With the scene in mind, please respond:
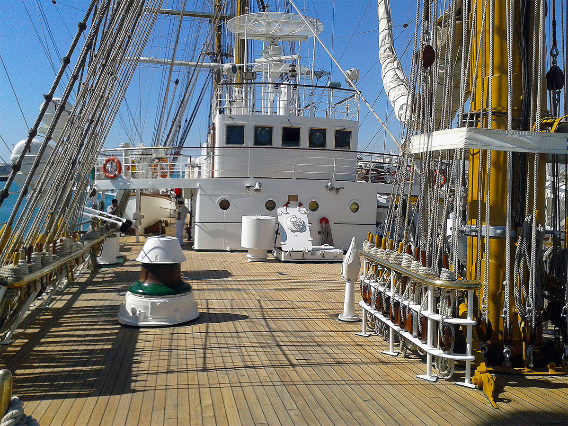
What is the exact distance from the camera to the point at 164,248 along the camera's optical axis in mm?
5836

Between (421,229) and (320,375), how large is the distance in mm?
1928

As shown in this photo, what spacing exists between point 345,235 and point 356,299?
6.31 meters

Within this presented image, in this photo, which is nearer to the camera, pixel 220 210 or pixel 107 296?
pixel 107 296

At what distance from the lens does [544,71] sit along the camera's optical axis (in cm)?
436

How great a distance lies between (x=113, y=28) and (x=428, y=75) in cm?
512

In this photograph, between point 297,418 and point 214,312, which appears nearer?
point 297,418

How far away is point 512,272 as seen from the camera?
14.5 ft

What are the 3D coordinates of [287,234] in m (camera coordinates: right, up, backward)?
(0.09, -0.54, -12.38)

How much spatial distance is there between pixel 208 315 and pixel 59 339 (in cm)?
188

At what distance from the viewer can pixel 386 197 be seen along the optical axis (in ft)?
53.8

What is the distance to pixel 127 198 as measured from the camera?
15.2 metres

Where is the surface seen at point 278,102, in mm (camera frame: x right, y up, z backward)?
(-188, 3494, -15234)

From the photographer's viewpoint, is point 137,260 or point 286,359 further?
point 137,260

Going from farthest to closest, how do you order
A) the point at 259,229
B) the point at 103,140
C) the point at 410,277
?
the point at 259,229, the point at 103,140, the point at 410,277

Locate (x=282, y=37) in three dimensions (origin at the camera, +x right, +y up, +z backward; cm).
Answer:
(-4, 629, -1717)

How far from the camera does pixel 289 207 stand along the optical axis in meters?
13.3

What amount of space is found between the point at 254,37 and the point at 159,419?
53.5 feet

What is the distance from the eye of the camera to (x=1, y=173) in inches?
588

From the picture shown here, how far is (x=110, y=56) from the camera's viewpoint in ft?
25.1

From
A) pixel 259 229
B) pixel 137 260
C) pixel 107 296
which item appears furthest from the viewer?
pixel 259 229

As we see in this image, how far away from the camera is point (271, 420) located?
3395mm

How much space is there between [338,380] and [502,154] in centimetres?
257
